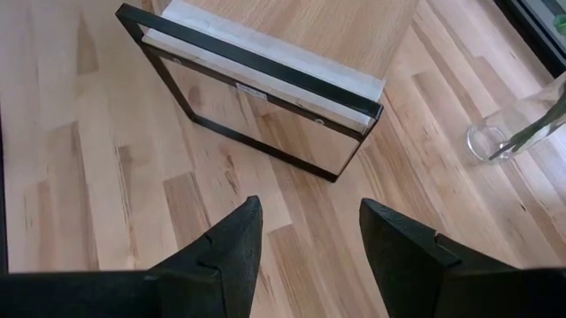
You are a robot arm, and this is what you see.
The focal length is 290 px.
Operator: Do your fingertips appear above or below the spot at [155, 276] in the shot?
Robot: Above
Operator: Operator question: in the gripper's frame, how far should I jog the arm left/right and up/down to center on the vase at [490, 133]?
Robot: Right 24.0 cm and down 3.8 cm
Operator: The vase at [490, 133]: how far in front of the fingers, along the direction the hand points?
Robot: 24.7 cm
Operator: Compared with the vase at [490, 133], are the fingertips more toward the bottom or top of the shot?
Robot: Bottom
